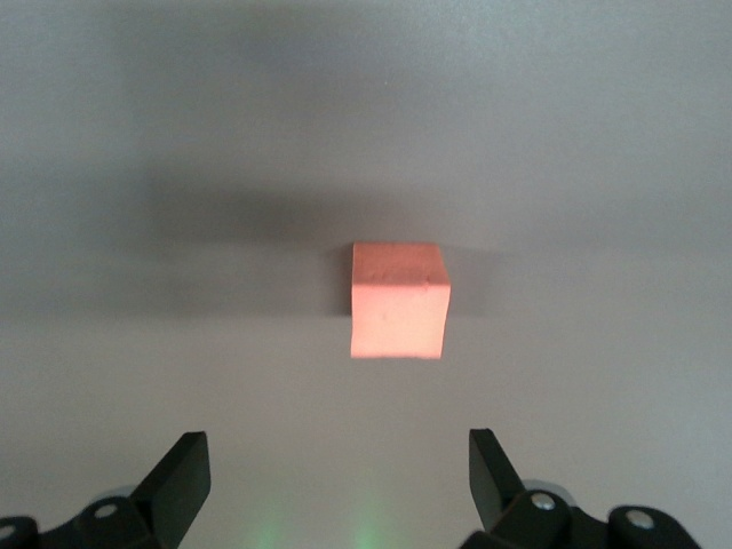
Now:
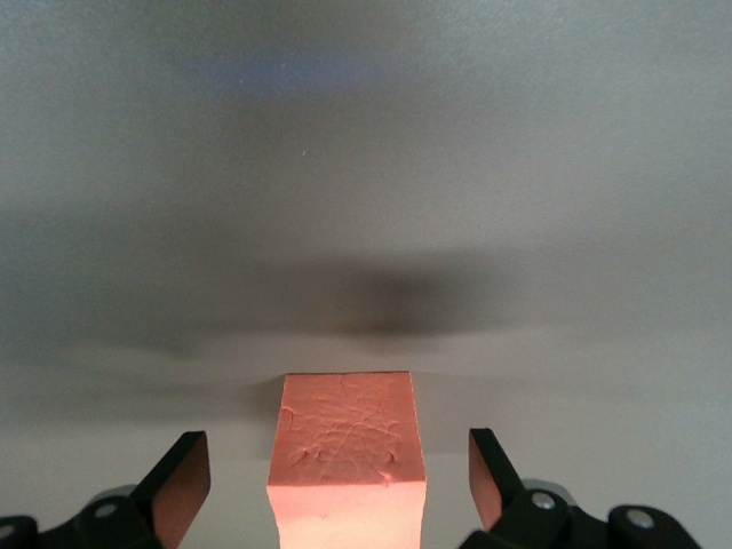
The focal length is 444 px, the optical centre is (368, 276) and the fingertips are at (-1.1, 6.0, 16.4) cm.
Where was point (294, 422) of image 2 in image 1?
[364, 262]
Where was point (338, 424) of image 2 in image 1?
[392, 263]
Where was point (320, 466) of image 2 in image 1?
[384, 279]
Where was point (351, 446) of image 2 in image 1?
[402, 272]
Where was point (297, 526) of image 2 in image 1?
[367, 323]
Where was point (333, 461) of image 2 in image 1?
[392, 277]
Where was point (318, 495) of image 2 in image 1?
[384, 294]
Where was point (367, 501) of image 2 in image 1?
[412, 303]
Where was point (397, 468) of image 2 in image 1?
[432, 280]
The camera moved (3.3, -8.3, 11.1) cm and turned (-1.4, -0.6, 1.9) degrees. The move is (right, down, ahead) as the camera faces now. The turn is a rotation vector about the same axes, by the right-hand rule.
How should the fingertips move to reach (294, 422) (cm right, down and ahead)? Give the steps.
In image 1: (364, 262)
Lens distortion: small
Corrected for the turn = (364, 262) rotated by (1.4, 0.6, -1.9) degrees = (368, 251)
Disparity in y = 251 - 422 = -171 px
Pixels from centre = 251 - 276 = -25 px
Depth = (focal length × move down - pixels from centre × move ahead) / disparity = (444 × (-8.3) - (-25) × 11.1) / (-171) = (-3685.2 - (-277.5)) / (-171) = -3407.7 / (-171) = 19.9 cm
Right of the camera = (x - centre x) × depth / focal length = (294 - 368) × 19.9 / 444 = -3.3 cm
Down from the camera = (y - centre y) × depth / focal length = (422 - 276) × 19.9 / 444 = 6.5 cm
From the fingertips = (right, down, depth) - fingertips = (-3.3, 6.5, 19.9) - (-1.1, 6.0, 16.4) = (-2.2, 0.5, 3.5) cm
Between the fingers? no
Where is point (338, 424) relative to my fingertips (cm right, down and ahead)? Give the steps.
In image 1: (392, 263)
Lens distortion: small
Corrected for the turn = (392, 263) rotated by (1.4, 0.6, -1.9) degrees = (396, 251)
Disparity in y = 251 - 424 = -173 px
Pixels from centre = 251 - 276 = -25 px
Depth = (focal length × move down - pixels from centre × move ahead) / disparity = (444 × (-8.3) - (-25) × 11.1) / (-173) = (-3685.2 - (-277.5)) / (-173) = -3407.7 / (-173) = 19.7 cm
Right of the camera = (x - centre x) × depth / focal length = (338 - 368) × 19.7 / 444 = -1.3 cm
Down from the camera = (y - centre y) × depth / focal length = (424 - 276) × 19.7 / 444 = 6.6 cm
From the fingertips = (right, down, depth) - fingertips = (-1.3, 6.6, 19.7) - (-1.1, 6.0, 16.4) = (-0.2, 0.6, 3.3) cm
Between the fingers? no
